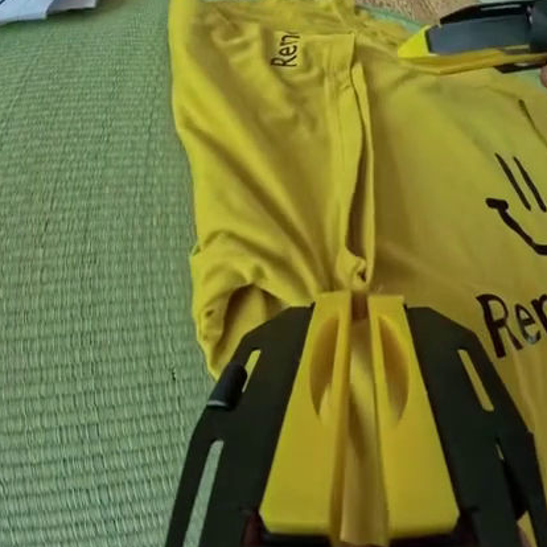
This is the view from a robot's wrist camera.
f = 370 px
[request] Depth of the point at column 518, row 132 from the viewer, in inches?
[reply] 12.2 inches
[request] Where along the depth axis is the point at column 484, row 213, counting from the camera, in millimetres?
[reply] 233 millimetres
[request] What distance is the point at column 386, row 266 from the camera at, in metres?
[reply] 0.193 metres
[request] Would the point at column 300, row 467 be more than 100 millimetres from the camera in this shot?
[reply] nope
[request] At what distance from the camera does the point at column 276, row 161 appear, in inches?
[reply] 7.8 inches
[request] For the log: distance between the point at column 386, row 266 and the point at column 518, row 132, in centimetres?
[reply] 26.1 centimetres
